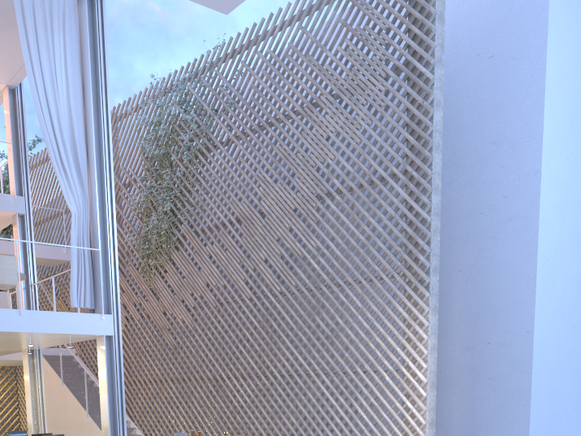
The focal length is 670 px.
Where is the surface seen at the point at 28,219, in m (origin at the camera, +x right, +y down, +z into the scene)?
(-2.64, 0.00, 7.21)

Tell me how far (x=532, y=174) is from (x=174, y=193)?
3.71m

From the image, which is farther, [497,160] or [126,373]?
[126,373]

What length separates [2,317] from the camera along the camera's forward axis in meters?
4.95

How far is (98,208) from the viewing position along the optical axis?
574 centimetres

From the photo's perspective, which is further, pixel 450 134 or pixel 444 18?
pixel 450 134

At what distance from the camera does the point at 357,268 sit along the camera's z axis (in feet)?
20.1

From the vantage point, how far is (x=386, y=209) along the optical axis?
19.5 ft

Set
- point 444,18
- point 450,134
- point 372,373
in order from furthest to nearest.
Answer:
point 450,134, point 444,18, point 372,373

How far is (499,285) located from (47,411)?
5.82 metres

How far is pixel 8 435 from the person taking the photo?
6172 millimetres

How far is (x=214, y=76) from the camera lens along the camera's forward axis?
7827mm

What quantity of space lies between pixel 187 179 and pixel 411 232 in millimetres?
3087

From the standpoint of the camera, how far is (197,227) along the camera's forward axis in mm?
7635

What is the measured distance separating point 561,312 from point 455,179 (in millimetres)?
1542

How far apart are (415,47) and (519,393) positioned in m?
2.82

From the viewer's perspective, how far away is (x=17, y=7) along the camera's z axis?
18.9 feet

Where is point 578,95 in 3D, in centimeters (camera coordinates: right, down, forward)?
(241, -91, 664)

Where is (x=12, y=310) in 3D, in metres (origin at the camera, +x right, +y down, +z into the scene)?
(-2.05, 0.62, 5.01)

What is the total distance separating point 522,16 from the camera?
6.62 m

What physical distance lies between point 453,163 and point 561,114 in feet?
3.02

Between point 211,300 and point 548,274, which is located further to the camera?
point 211,300

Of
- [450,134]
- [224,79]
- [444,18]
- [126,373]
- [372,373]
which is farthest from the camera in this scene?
[126,373]
